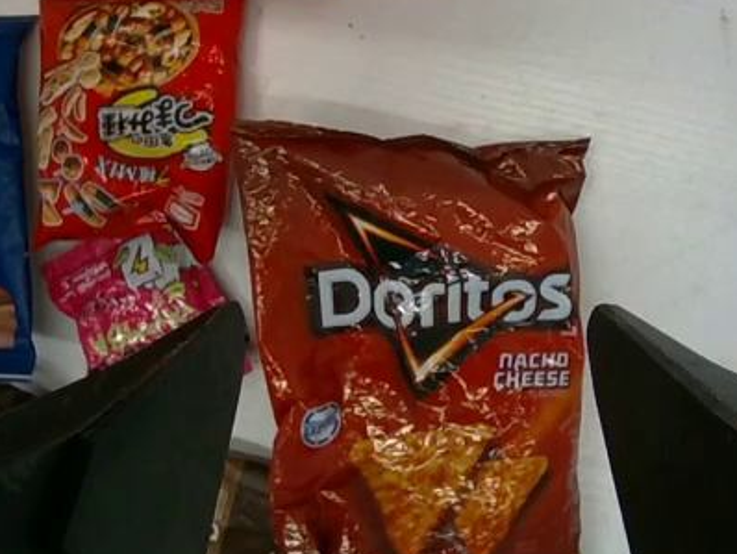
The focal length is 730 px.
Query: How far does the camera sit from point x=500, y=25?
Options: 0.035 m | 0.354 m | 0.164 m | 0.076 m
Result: 0.354 m
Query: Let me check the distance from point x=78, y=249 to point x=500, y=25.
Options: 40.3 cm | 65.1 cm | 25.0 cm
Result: 25.0 cm
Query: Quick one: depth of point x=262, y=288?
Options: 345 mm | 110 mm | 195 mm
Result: 345 mm
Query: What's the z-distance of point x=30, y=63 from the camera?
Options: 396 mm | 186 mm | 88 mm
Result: 396 mm
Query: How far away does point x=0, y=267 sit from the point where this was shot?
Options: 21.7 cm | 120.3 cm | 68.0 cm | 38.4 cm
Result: 38.4 cm
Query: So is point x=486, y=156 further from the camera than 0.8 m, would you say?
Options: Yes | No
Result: No
